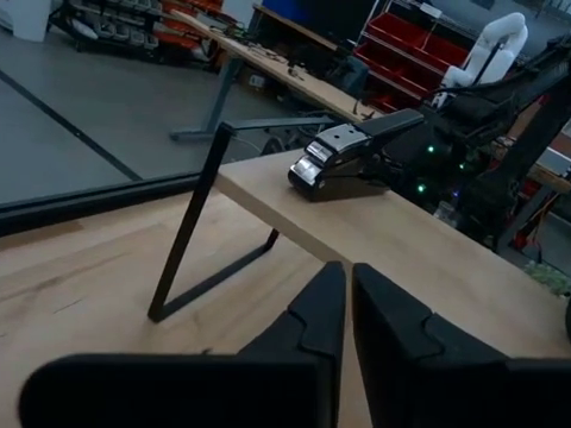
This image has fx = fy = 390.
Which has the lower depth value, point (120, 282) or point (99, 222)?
point (120, 282)
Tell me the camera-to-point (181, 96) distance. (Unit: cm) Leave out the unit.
377.7
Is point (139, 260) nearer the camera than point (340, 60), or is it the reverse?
point (139, 260)
